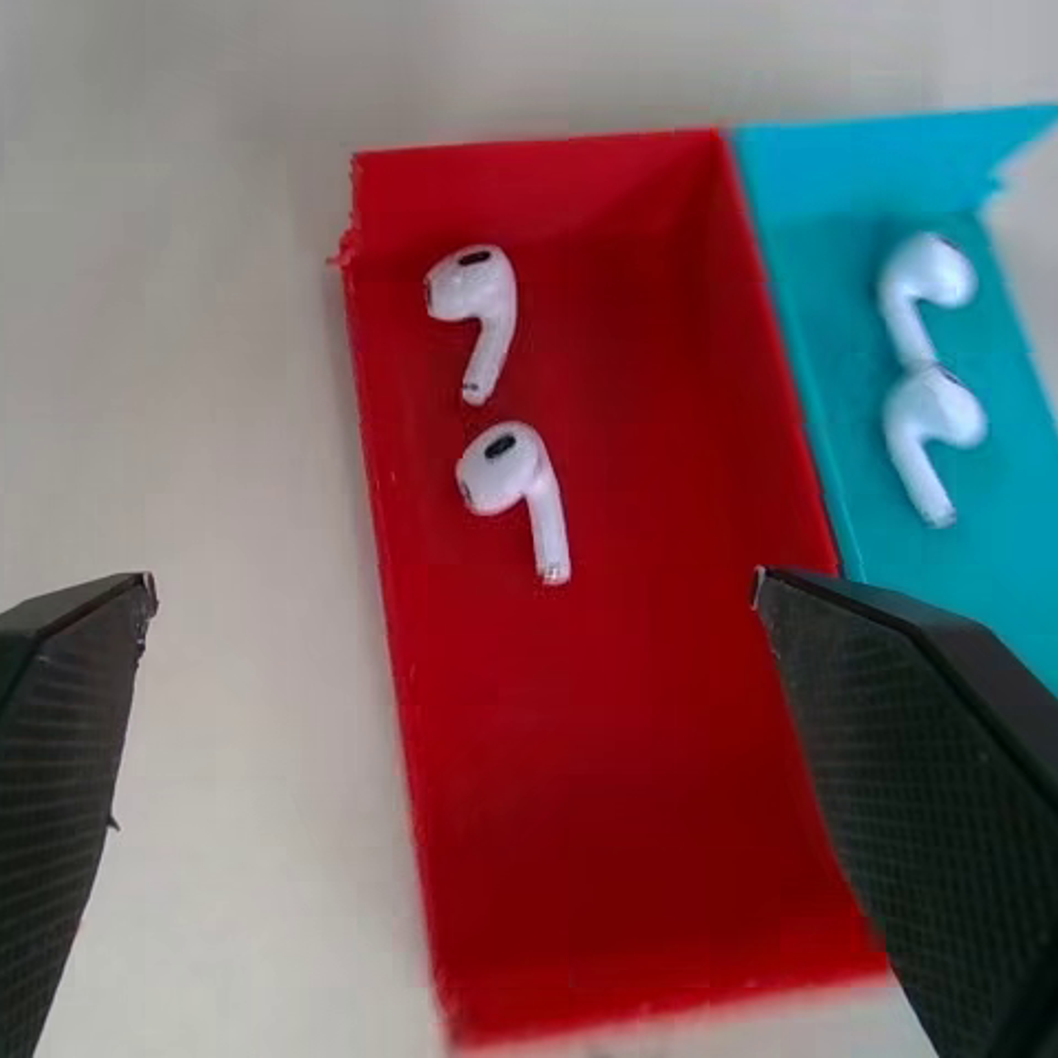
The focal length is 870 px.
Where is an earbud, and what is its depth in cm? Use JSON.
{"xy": [474, 281], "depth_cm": 18.8}
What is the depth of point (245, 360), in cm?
19.9
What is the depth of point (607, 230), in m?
0.203
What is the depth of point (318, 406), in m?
0.197
